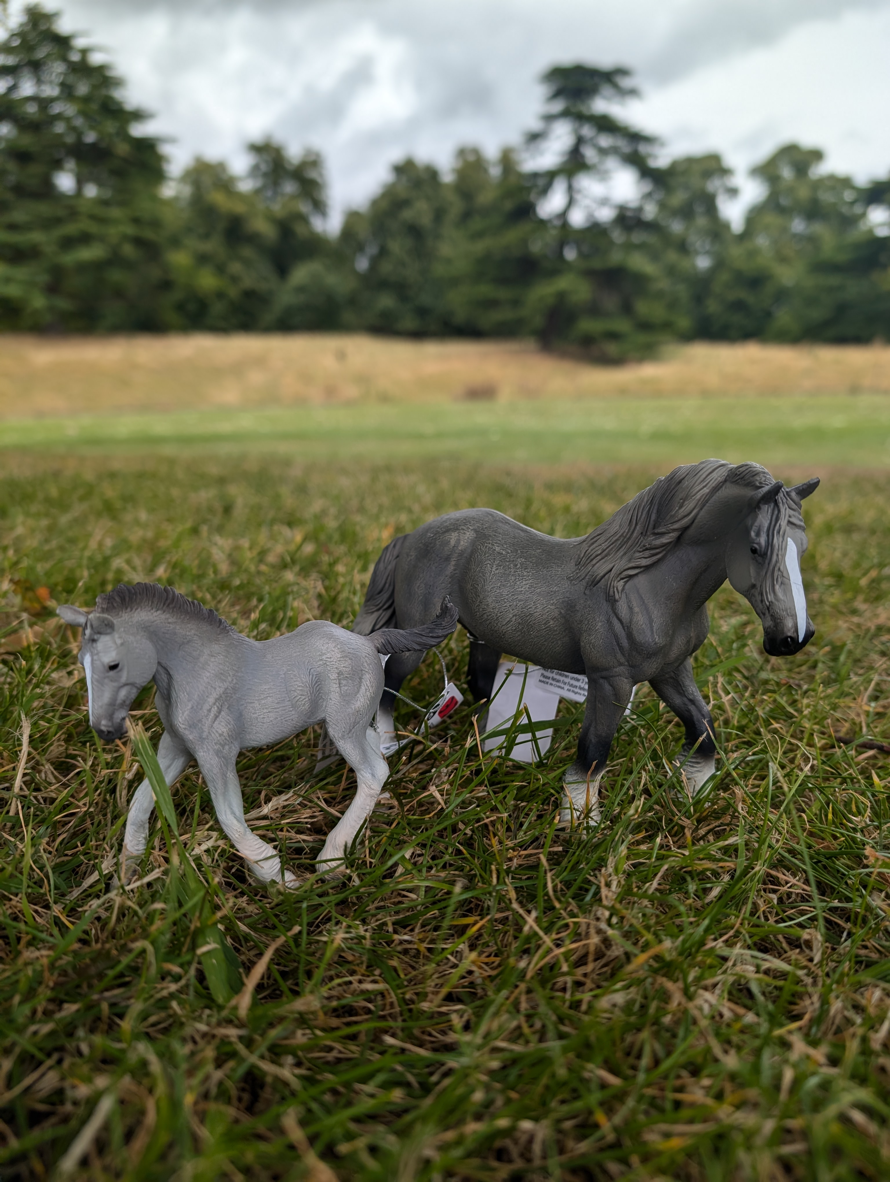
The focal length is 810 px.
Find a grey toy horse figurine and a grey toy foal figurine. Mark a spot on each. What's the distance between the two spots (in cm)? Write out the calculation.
Grey toy horse figurine: at (605, 598), depth ≈ 25.0 cm
Grey toy foal figurine: at (239, 700), depth ≈ 22.3 cm
Gap across the image ≈ 10.9 cm
Depth gap = 25.0 − 22.3 = 2.7 cm
Total distance = √(gap across the image² + depth gap²) = √(10.9² + 2.7²) = 11.2 cm
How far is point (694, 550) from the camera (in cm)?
24.1
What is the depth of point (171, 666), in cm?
21.7
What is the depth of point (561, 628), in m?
0.259
